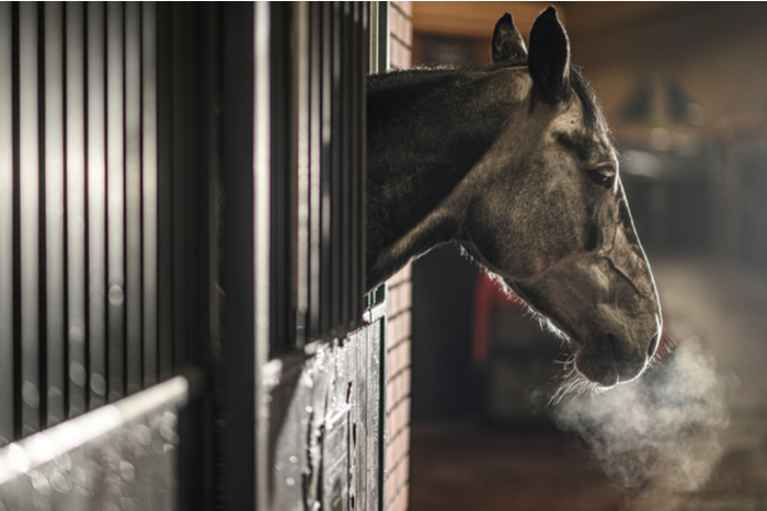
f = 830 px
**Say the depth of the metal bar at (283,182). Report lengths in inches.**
47.9in

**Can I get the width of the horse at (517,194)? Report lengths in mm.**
557mm

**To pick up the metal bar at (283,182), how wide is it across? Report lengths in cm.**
2.9cm

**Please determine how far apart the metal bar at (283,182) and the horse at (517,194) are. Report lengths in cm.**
56.9cm

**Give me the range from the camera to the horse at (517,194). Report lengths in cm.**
161.3cm

